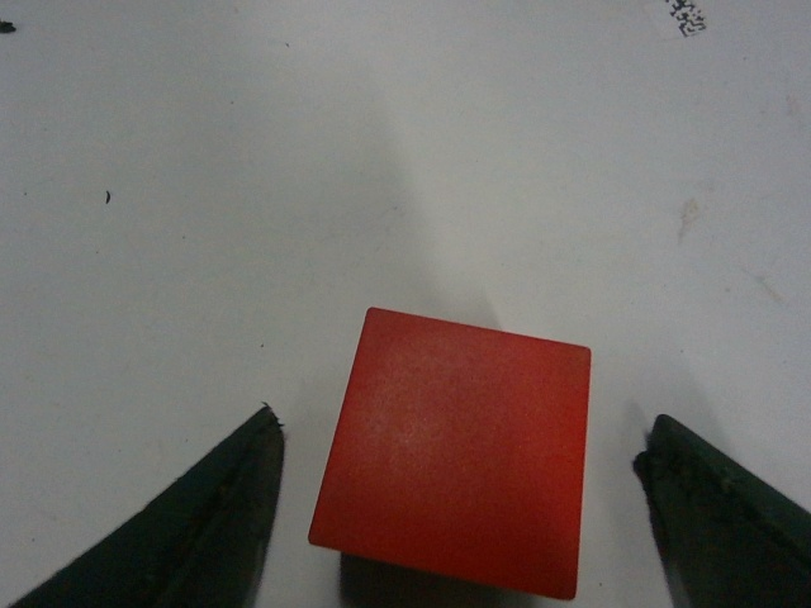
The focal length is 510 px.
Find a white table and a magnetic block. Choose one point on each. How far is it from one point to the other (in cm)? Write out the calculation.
White table: at (254, 191), depth ≈ 13.8 cm
Magnetic block: at (458, 450), depth ≈ 7.9 cm
Offset in the image plane ≈ 7.5 cm
Depth offset = 13.8 - 7.9 = 5.9 cm
Total distance = sqrt(offset in the image plane^2 + depth offset^2) = sqrt(7.5^2 + 5.9^2) = 9.5 cm
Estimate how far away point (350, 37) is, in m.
0.163
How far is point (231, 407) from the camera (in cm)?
11.2
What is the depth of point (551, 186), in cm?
13.7
